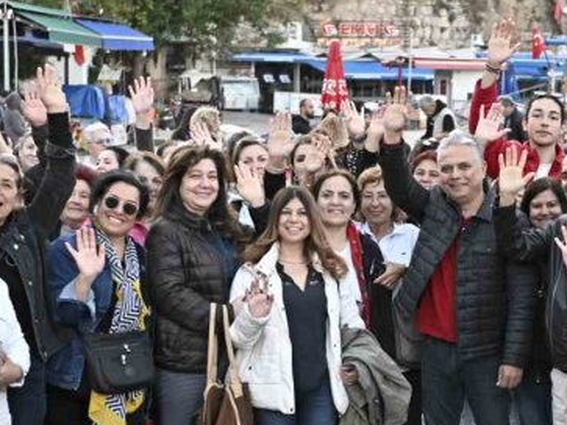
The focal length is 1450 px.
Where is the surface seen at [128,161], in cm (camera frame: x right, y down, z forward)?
(-83, -27, 798)

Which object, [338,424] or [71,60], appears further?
[71,60]

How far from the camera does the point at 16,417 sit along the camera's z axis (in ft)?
19.6

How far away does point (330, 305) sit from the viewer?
21.0 feet

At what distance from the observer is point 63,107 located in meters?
6.50

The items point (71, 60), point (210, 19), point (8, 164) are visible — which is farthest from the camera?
point (210, 19)

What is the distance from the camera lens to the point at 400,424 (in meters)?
6.56

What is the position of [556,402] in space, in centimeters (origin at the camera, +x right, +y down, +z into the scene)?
(119, 83, 621)

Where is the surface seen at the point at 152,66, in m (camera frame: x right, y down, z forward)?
(-3.71, -4.16, 42.39)

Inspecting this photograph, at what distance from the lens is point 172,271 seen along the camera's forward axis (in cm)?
626

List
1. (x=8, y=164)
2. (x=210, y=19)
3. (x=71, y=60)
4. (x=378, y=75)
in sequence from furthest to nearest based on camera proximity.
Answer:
1. (x=378, y=75)
2. (x=210, y=19)
3. (x=71, y=60)
4. (x=8, y=164)

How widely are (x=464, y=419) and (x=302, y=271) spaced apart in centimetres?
119

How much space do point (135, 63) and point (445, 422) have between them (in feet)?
110

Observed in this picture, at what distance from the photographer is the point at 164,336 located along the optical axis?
6.29 m

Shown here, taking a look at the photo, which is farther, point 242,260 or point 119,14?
point 119,14

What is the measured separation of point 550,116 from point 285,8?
48.0 metres

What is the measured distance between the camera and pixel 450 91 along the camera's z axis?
171 ft

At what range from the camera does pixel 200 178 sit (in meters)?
6.39

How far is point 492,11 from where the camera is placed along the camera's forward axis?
63542 millimetres

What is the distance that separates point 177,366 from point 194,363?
75mm

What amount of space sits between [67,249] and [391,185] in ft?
5.16

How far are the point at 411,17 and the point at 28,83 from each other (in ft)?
192

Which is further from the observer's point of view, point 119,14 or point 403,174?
point 119,14
